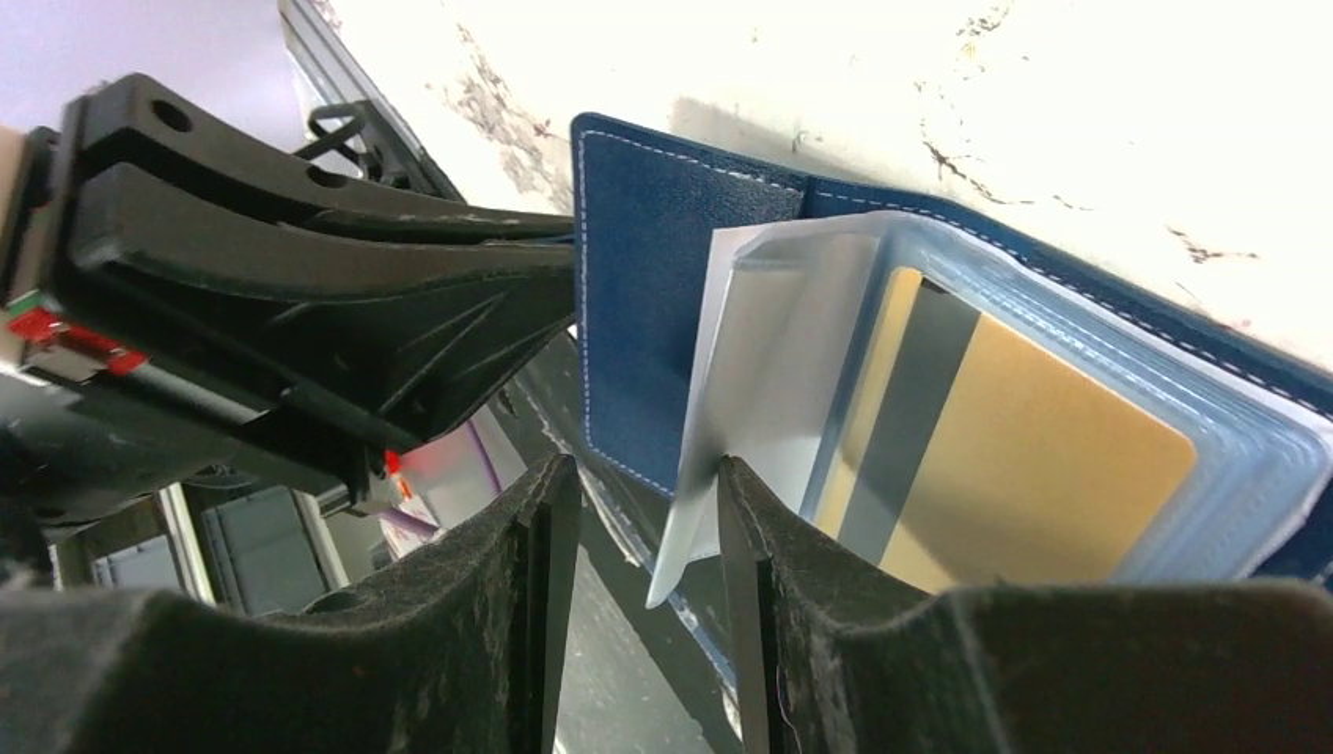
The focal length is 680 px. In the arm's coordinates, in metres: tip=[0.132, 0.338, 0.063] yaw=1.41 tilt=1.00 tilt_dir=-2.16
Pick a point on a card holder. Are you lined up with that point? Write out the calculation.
Card holder: pixel (664, 189)
Where the gripper would land, going straight down: (809, 398)
Gap right in the image ~ -0.020 m
Gap up in the image ~ 0.054 m
Image right, in the arm's axes = (cos(yaw), sin(yaw)) = (cos(1.41), sin(1.41)) = (0.160, 0.987)
Image up, in the arm's axes = (-sin(yaw), cos(yaw)) = (-0.987, 0.160)
Move = gap right * image right + gap up * image up = -0.020 * (0.160, 0.987) + 0.054 * (-0.987, 0.160) = (-0.056, -0.011) m
New position = tip + move = (0.132, 0.338) + (-0.056, -0.011) = (0.076, 0.327) m
Length of the move = sqrt((-0.056)**2 + (-0.011)**2) = 0.057 m
Lined up (within 0.02 m)? 0.057 >= 0.02, so no
